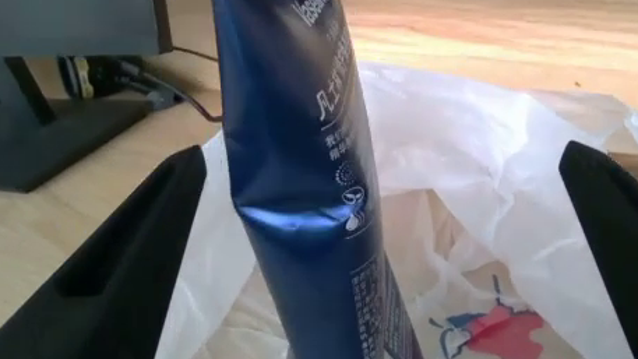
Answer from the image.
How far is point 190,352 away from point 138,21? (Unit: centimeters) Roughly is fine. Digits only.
27
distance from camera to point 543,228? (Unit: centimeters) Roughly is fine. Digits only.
24
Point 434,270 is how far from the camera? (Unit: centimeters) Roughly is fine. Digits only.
26
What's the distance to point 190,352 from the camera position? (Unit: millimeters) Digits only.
211
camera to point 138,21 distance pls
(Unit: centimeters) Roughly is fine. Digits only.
37
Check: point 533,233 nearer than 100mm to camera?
no
